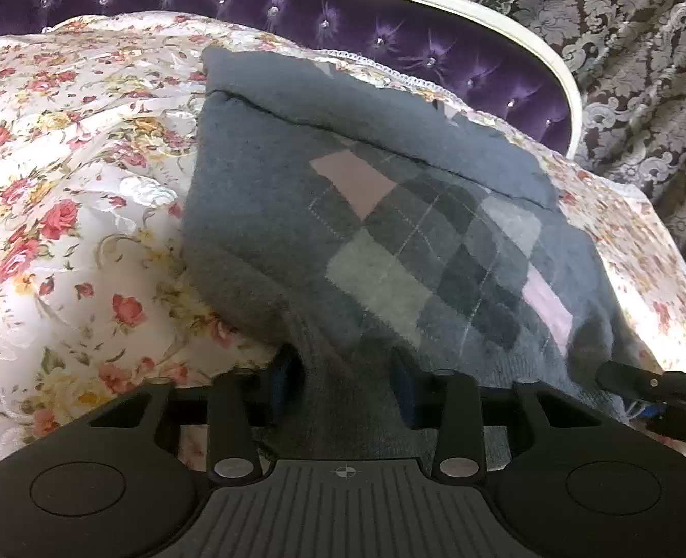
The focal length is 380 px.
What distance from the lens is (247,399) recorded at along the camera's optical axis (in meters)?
0.09

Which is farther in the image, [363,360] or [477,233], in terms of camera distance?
[477,233]

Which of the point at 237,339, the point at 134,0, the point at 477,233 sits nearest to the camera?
the point at 237,339

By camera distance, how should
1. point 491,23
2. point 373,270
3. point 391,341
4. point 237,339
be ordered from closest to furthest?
point 237,339 < point 391,341 < point 373,270 < point 491,23

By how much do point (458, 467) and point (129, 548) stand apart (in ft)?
0.19

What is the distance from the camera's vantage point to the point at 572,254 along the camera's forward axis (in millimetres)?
296

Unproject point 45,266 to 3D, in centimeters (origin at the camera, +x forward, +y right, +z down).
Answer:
(12.2, -12.3, -0.4)

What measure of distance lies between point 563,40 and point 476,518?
847 mm

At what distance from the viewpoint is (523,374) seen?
0.18 m

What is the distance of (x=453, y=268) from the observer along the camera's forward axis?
0.743ft

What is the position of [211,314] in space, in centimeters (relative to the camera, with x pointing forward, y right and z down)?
(15.2, -5.5, 1.5)

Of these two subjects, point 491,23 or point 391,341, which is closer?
point 391,341

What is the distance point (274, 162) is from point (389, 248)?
0.09 meters

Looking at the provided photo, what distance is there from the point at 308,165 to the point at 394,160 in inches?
3.65

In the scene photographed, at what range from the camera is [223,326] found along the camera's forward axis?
151 mm

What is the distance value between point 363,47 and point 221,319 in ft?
1.90

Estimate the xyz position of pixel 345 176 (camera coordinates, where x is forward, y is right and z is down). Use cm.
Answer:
(25.7, 0.2, -7.1)

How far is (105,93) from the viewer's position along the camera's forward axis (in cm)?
24.0

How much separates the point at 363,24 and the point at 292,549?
67.6 cm

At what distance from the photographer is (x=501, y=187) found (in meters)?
0.35

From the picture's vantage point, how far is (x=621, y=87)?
23.03 inches

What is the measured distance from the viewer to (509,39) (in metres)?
0.56

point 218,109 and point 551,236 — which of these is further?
point 551,236
